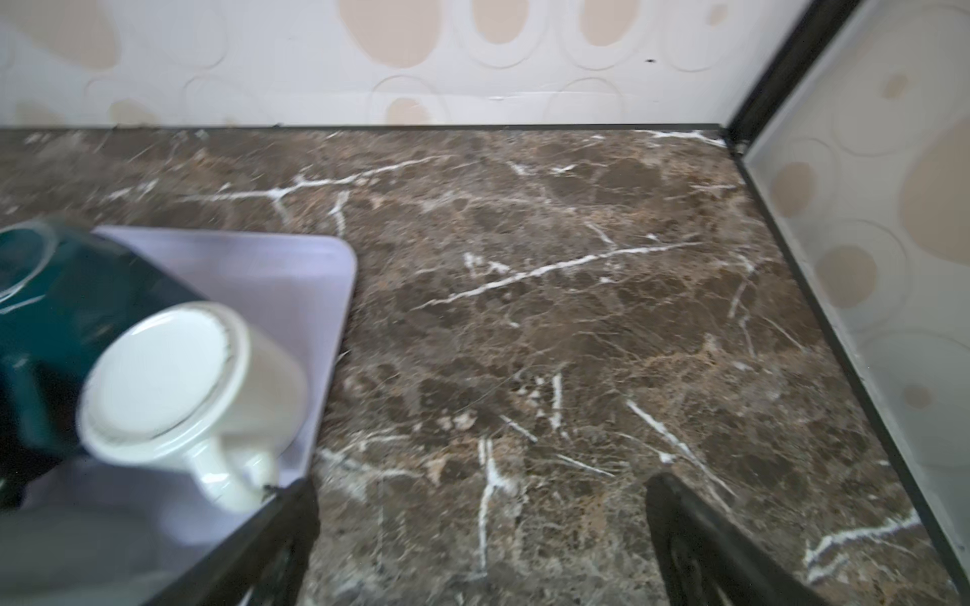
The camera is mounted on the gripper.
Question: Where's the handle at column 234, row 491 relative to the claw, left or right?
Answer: left

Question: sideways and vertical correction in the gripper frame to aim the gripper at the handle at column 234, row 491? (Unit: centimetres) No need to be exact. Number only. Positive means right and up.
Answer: [-13, -8]

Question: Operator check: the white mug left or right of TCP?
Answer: left

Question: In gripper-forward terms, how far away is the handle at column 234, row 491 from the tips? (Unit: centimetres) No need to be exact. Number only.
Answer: 6

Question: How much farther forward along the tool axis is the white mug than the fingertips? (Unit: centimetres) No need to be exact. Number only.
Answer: 7

